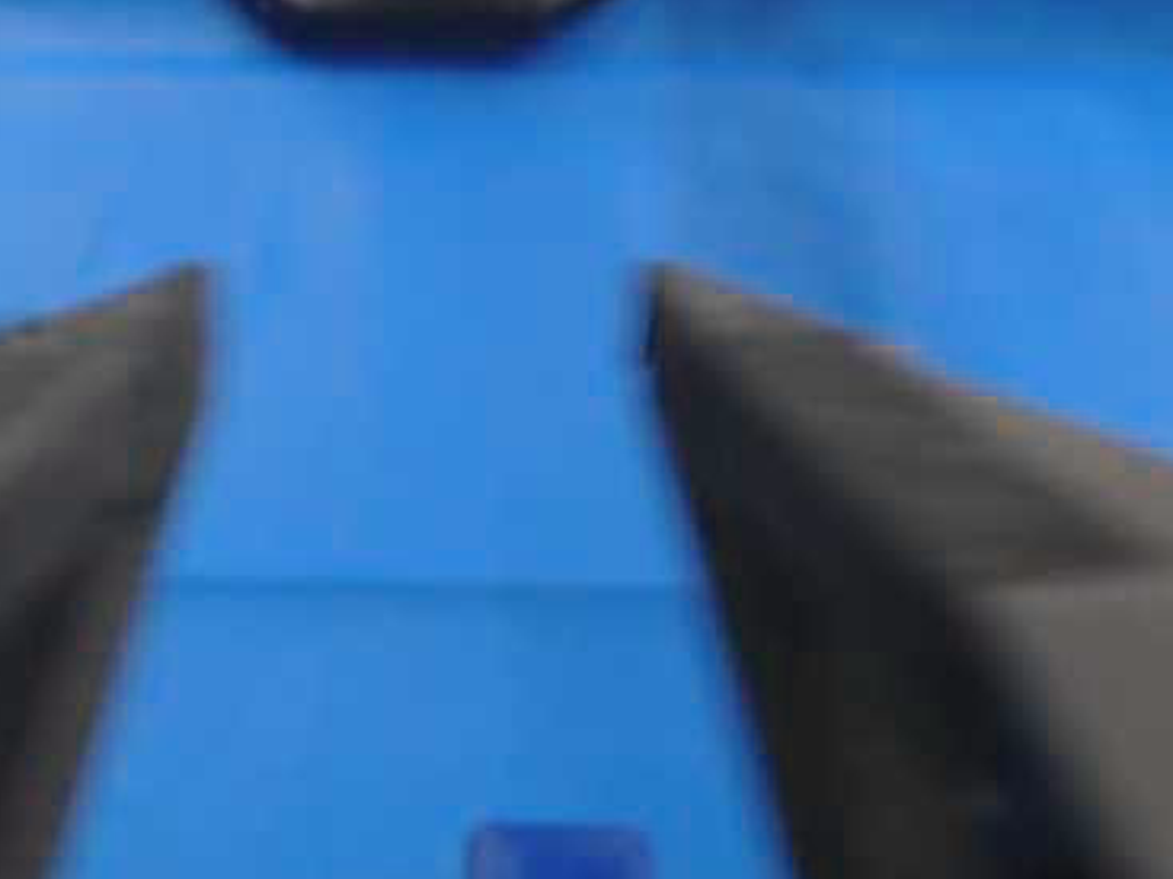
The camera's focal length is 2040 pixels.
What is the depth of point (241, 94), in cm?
71.4
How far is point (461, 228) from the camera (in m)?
0.65
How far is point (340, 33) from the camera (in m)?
0.74
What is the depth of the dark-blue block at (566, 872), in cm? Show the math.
True span ≈ 3.5 cm
Edges: (468, 872), (650, 872)
Span in the image = 650 − 468 = 182 px
Depth = focal length × true span / span in the image = 2040 × 3.5 / 182 = 39.2 cm
